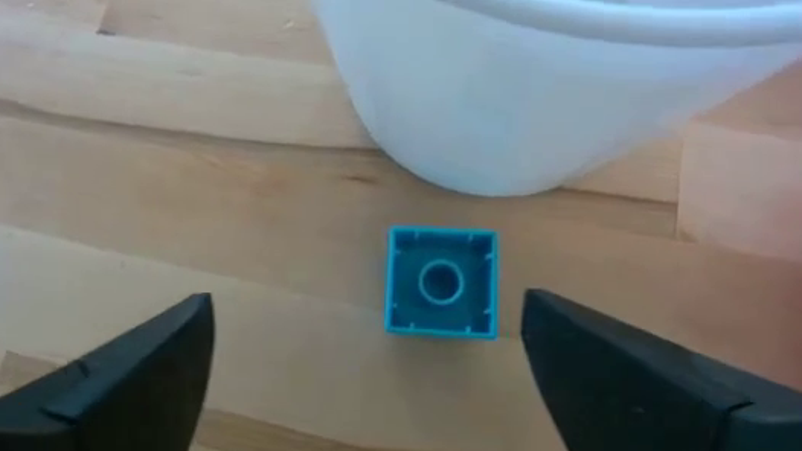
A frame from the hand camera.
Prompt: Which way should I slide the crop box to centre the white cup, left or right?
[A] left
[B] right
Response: [B]

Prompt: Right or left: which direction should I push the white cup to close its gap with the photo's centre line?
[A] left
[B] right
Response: [A]

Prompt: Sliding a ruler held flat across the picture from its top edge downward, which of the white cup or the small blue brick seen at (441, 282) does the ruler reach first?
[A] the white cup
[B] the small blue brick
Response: [A]

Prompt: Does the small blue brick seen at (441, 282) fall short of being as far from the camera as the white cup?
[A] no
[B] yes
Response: [A]

